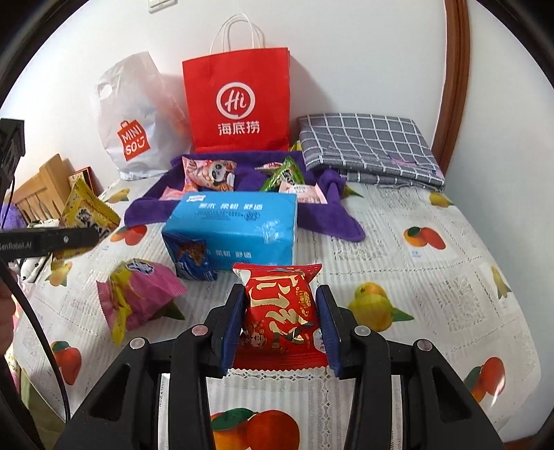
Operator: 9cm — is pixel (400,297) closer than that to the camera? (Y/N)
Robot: N
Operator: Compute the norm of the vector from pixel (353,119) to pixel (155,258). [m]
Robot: 0.536m
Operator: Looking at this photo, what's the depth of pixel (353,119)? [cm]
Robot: 47.3cm
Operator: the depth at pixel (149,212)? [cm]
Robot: 30.7cm
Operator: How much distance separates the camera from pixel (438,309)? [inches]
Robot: 7.5in
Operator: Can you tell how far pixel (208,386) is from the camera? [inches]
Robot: 5.7in
